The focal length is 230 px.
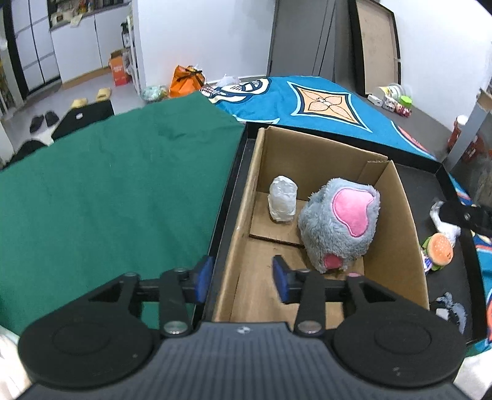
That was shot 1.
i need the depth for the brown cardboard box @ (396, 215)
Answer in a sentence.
The depth is 18.1 cm.
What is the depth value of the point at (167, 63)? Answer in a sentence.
It's roughly 109.8 cm from the lens.
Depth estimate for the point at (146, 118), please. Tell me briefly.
About 40.6 cm from the camera.
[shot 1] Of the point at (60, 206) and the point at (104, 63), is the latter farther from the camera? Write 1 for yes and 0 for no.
1
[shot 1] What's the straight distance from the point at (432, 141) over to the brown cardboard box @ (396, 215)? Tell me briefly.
~58.3 cm
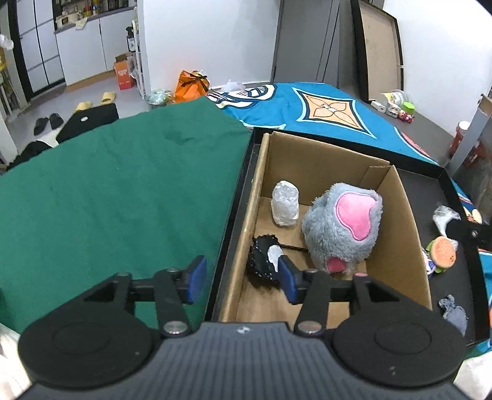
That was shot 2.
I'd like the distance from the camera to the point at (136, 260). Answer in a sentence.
That's 23.4 cm.
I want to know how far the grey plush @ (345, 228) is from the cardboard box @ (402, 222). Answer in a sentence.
I get 6.2 cm.
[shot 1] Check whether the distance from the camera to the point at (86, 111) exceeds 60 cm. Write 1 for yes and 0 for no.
1
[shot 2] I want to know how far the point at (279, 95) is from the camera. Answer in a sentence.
It's about 50.6 cm away.
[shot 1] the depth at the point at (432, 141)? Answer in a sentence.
That's 50.3 cm.
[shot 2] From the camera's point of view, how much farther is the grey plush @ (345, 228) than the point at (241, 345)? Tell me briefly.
Something like 13.5 cm.
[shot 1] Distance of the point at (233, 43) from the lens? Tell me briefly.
About 119.5 cm from the camera.
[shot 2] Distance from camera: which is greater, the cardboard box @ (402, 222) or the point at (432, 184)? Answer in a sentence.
The point at (432, 184) sits farther back.
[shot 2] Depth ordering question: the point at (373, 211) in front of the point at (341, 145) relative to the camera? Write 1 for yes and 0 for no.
1
